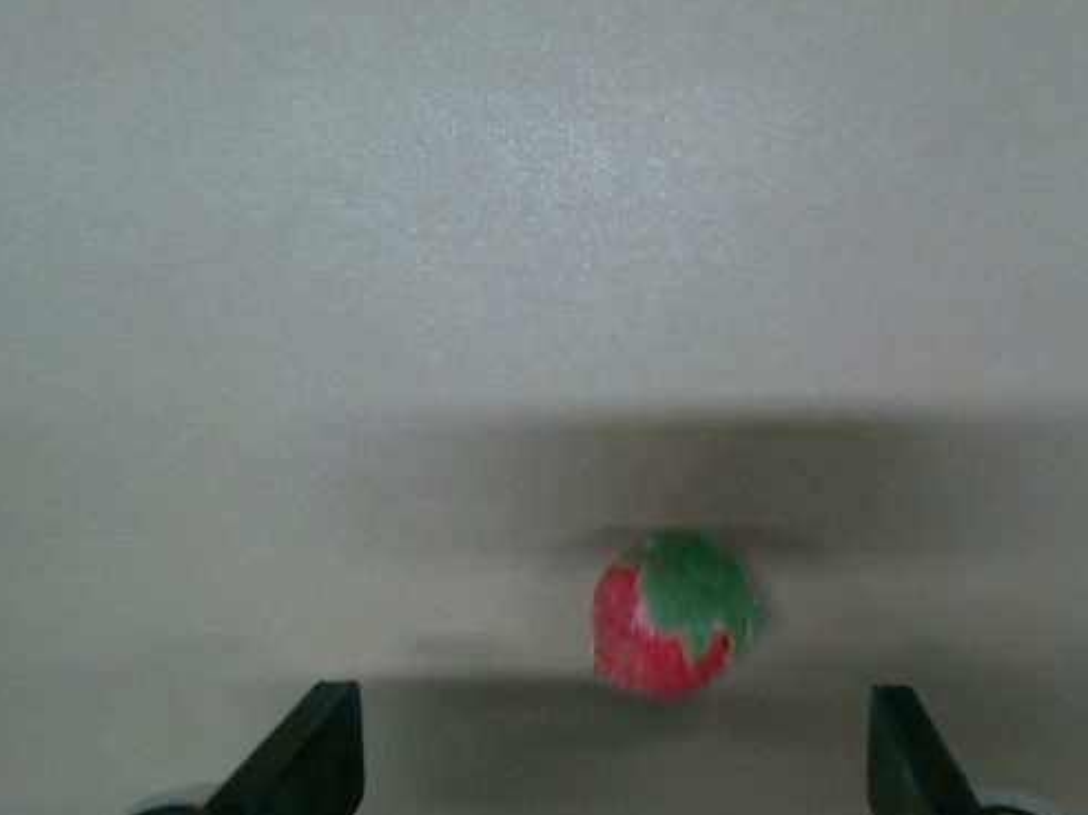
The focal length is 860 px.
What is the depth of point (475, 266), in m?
0.18
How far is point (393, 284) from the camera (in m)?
0.18
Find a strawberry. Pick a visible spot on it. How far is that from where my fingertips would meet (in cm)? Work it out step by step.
Where the fingertips would meet: at (617, 703), depth ≈ 16.4 cm
Strawberry: at (676, 612), depth ≈ 15.9 cm
Ahead = object depth − fingertip depth = 15.9 − 16.4 = -0.5 cm
Right of the fingertips ≈ 1.1 cm
Down from the fingertips ≈ -1.9 cm
Straight-line distance = √(ahead² + right² + down²) = √((-0.5)² + 1.1² + (-1.9)²) = 2.3 cm
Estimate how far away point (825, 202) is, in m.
0.18
